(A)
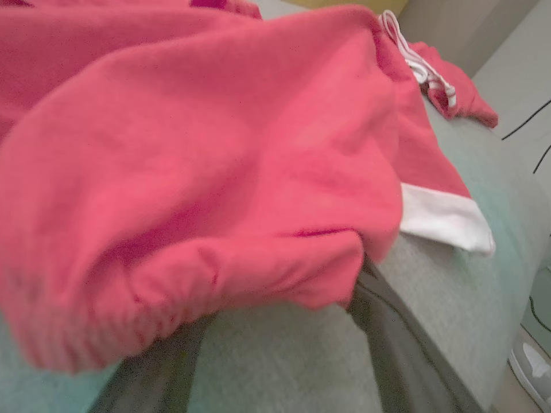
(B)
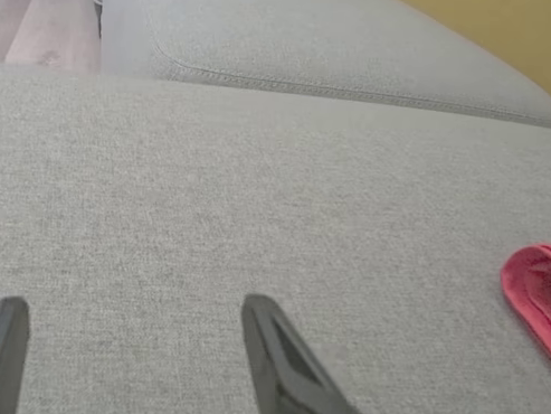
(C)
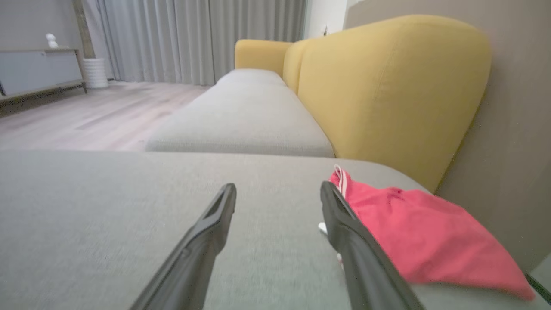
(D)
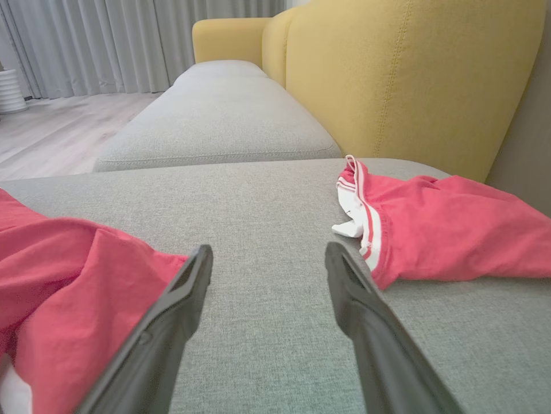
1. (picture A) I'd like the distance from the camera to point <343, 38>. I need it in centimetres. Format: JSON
{"result_cm": 12}
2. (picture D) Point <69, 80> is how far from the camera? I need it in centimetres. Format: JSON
{"result_cm": 326}
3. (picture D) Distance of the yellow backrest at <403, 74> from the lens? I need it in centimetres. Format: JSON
{"result_cm": 54}
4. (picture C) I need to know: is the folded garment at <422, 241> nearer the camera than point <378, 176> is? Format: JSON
{"result": true}
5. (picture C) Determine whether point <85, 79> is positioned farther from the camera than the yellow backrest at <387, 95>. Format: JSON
{"result": true}
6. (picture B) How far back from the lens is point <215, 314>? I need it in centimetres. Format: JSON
{"result_cm": 20}
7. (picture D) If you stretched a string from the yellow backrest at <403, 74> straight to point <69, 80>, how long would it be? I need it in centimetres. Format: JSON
{"result_cm": 399}
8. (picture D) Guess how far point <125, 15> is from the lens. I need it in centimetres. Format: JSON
{"result_cm": 305}
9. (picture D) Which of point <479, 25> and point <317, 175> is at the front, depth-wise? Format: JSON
{"result": "point <317, 175>"}
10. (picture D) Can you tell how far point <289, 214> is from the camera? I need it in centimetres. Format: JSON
{"result_cm": 30}
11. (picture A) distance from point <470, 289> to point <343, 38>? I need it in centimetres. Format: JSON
{"result_cm": 17}
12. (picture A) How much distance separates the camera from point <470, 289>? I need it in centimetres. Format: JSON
{"result_cm": 18}
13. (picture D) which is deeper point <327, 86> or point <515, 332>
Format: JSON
{"result": "point <327, 86>"}
